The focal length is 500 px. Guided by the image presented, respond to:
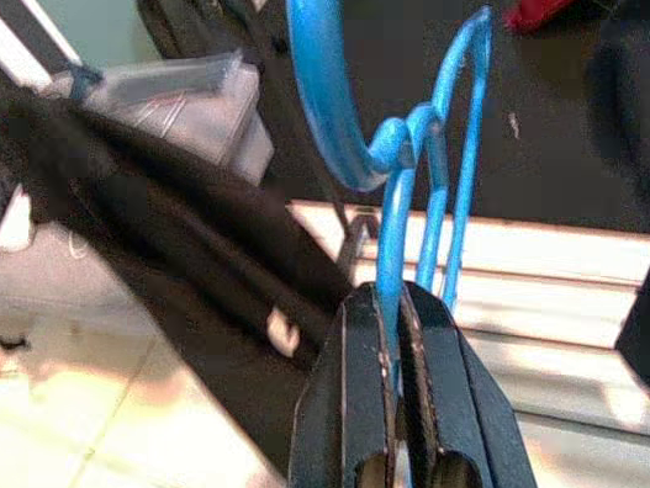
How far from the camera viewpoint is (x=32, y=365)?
1105 mm

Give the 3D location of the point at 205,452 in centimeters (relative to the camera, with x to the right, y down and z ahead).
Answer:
(-21.2, 37.1, 90.5)

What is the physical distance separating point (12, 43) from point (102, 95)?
269 millimetres

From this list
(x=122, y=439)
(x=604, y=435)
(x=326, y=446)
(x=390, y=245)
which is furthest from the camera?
(x=122, y=439)

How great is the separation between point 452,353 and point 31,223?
0.860m

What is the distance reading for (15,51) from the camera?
105.4 centimetres

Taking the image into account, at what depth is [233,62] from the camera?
92.5cm

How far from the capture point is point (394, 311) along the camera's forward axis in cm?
9.2

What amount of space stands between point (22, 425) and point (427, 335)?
118.5 centimetres

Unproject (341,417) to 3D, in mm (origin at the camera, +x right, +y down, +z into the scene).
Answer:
(2, 24, 69)

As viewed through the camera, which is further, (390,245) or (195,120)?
(195,120)

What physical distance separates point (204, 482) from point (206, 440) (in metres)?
0.069

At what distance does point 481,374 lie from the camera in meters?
0.078

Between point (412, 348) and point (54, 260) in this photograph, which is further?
point (54, 260)

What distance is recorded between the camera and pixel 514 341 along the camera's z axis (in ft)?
2.674

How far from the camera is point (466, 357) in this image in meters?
0.080

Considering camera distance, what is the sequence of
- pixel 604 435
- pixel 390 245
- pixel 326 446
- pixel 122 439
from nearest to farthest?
pixel 326 446 < pixel 390 245 < pixel 604 435 < pixel 122 439

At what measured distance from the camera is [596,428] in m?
0.713

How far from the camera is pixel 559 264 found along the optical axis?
854mm

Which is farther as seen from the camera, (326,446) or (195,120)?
(195,120)

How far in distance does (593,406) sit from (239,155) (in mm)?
715

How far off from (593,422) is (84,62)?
1.273 metres

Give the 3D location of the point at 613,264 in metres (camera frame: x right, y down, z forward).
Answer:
(0.486, 0.034, 0.821)
